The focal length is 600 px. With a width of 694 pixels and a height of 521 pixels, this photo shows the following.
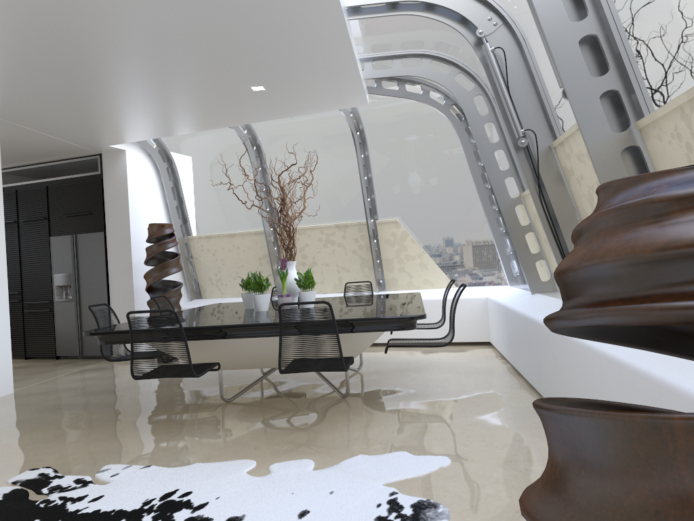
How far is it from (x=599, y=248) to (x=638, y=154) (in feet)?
8.34

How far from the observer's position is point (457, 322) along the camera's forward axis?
25.3ft

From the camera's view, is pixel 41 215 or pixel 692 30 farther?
pixel 41 215

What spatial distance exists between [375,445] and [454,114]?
16.4 ft

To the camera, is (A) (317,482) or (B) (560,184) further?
(B) (560,184)

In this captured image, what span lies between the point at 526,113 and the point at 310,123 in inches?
164

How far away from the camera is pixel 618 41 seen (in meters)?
2.92

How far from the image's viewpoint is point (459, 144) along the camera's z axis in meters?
7.72

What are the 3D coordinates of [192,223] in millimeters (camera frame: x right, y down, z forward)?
(-2411, -575, 9357)

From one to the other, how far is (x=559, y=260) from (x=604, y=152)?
164 cm

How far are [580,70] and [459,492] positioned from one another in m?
2.16

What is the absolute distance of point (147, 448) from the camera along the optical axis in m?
3.97

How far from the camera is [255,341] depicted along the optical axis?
15.0ft

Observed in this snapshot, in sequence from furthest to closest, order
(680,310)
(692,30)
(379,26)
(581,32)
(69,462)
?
(379,26) → (69,462) → (581,32) → (692,30) → (680,310)

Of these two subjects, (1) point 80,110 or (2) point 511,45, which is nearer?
(2) point 511,45

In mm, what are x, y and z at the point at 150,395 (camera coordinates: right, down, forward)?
(-1882, 1286, 5744)

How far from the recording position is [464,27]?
15.0 feet

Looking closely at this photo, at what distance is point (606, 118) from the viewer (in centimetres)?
298

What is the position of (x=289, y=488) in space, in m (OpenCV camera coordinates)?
(-0.29, 1.16, 3.05)

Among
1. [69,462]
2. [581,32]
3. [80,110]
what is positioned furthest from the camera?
[80,110]

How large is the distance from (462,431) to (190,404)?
248 cm

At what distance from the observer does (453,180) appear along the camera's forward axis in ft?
25.8

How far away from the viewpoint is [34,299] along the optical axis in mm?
8946
